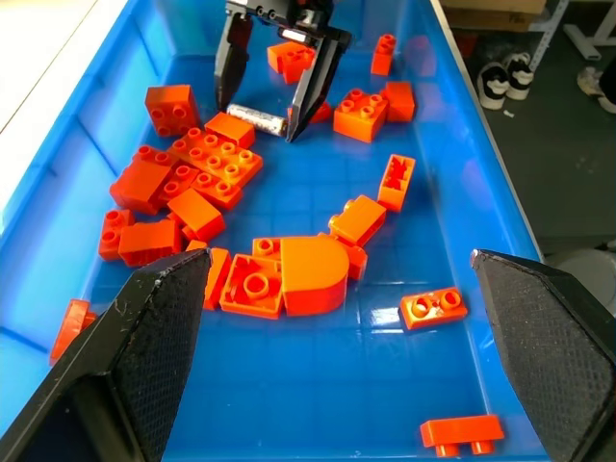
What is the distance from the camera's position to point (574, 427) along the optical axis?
6.2 cm

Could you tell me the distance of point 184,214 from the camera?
215 millimetres

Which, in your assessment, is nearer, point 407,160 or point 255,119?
point 407,160

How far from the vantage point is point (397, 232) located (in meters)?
0.224

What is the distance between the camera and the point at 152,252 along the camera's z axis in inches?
8.07

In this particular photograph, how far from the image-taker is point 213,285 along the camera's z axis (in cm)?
18.9

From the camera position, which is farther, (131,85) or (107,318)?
(131,85)

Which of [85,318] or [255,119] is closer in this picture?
[85,318]

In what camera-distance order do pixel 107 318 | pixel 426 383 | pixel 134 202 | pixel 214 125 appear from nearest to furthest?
pixel 107 318
pixel 426 383
pixel 134 202
pixel 214 125

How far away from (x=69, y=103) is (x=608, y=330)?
0.250 meters

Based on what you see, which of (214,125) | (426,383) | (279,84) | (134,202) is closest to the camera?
(426,383)

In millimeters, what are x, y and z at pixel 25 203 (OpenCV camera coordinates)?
(-126, -13, 168)

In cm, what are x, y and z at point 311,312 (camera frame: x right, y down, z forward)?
(0.2, 4.0, 19.1)

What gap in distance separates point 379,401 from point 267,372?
0.174ft

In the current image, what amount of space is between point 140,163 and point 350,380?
18.1 cm

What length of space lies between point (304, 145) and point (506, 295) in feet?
0.670

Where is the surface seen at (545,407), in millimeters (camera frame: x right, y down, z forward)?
(44, 33, 70)

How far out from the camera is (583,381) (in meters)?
0.060

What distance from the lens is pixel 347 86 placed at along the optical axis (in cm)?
31.1

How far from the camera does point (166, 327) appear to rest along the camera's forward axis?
0.234 feet

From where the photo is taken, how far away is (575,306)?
65mm

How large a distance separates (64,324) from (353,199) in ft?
0.552

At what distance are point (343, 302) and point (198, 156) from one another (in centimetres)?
13.2
